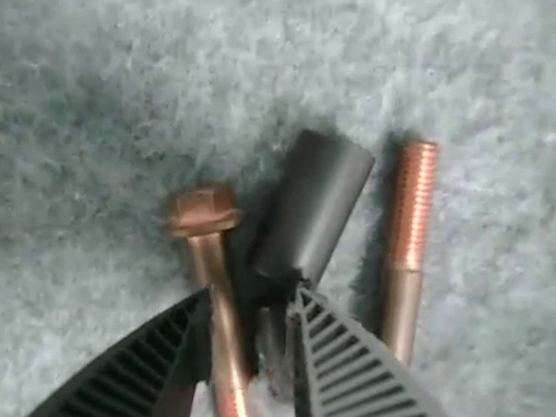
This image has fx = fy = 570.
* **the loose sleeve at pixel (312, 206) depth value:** 12.6 cm.
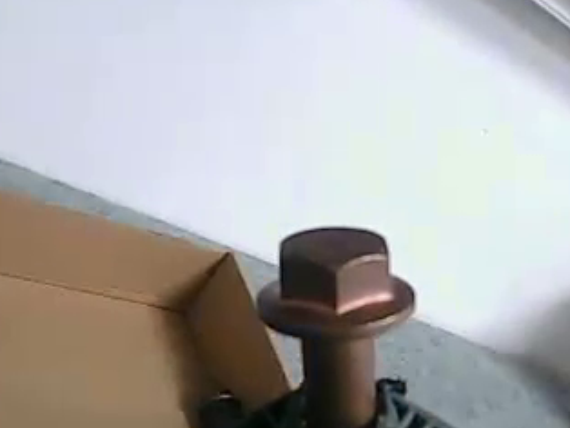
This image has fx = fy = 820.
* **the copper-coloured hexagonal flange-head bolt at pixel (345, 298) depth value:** 11.0 cm.
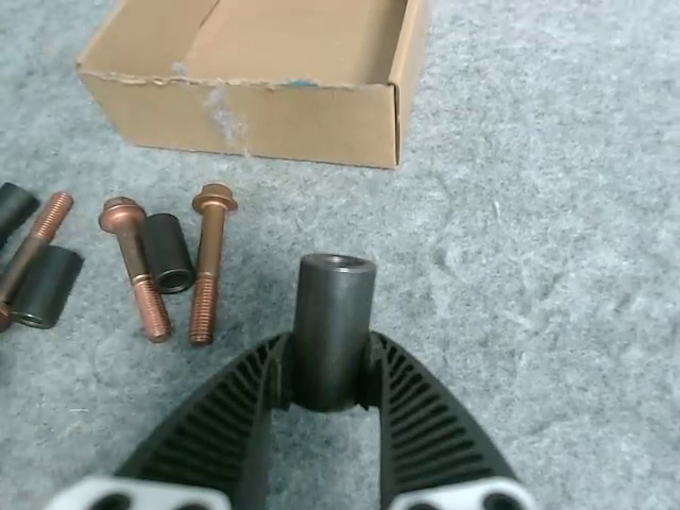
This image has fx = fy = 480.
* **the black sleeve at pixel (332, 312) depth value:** 11.9 cm.
